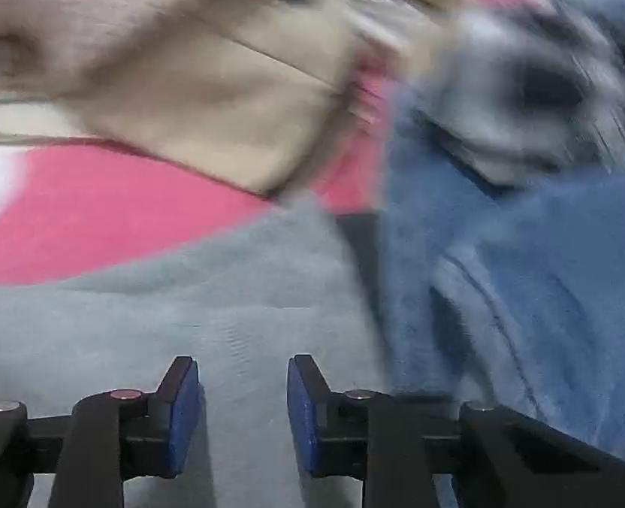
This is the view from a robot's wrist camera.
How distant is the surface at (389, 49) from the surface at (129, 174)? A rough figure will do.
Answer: 0.20 metres
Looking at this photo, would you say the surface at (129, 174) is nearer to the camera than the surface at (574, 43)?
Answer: nope
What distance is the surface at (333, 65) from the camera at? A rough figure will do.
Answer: 0.33 metres
